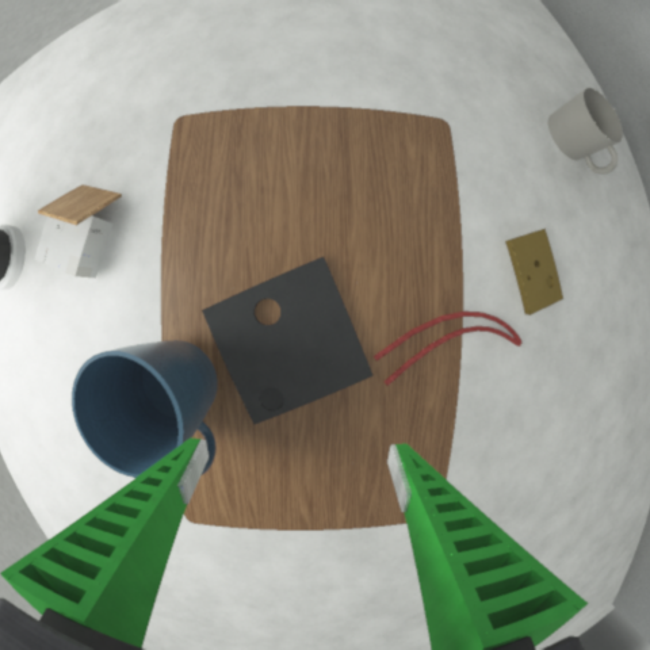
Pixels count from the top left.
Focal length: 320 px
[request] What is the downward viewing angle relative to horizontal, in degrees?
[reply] 84°
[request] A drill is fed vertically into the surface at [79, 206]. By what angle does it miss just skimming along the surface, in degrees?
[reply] 39°
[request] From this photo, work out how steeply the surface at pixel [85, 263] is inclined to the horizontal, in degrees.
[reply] 89°
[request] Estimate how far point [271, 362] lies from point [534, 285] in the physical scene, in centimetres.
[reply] 30.1 cm
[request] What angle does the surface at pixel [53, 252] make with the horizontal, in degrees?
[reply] 0°
